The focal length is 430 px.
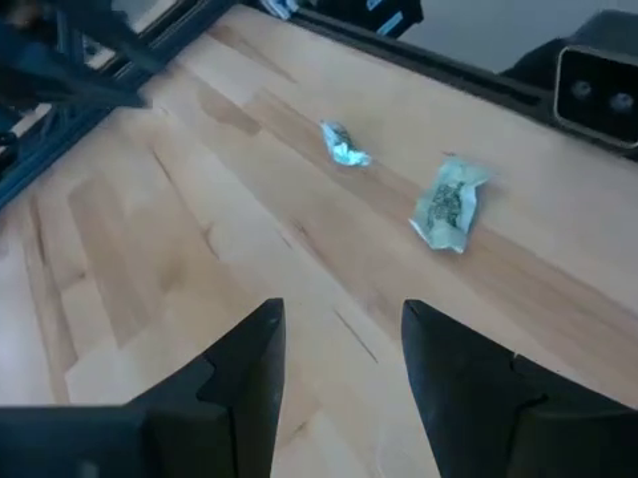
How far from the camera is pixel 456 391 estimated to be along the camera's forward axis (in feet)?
0.249

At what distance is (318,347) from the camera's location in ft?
0.716

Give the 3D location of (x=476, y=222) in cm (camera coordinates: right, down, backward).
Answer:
(7.9, -0.8, -21.9)

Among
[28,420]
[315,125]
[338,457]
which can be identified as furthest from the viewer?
[315,125]

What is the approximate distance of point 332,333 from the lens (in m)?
0.219

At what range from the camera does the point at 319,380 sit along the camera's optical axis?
20.8 cm

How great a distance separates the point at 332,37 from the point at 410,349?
32.9cm

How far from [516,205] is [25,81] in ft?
0.841

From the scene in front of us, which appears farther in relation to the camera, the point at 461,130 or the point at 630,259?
the point at 461,130

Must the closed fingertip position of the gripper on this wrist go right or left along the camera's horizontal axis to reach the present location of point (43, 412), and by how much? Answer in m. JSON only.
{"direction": "left", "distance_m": 0.029}

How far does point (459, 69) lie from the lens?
0.281m

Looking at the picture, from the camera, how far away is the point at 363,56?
332mm

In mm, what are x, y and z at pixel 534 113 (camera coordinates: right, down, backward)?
(118, -69, -238)

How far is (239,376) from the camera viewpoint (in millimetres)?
66

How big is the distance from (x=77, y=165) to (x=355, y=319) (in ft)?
1.186

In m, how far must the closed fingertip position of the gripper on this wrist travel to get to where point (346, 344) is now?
0.108

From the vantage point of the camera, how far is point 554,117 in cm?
21.8

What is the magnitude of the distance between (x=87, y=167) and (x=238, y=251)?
0.244m

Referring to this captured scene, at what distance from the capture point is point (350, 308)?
0.731 ft

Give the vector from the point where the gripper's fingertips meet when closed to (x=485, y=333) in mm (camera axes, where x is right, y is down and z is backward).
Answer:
(66, 21, -79)

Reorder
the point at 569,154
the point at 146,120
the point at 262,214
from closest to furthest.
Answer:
the point at 569,154, the point at 262,214, the point at 146,120

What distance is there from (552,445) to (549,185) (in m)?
0.189

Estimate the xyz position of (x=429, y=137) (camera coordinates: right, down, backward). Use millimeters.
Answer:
(67, -61, -262)

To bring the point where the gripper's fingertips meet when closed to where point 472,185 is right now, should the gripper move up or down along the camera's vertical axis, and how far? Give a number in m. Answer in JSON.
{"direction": "up", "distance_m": 0.048}

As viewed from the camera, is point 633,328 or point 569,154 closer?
point 633,328

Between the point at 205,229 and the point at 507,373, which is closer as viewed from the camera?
the point at 507,373

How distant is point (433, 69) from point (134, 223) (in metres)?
0.251
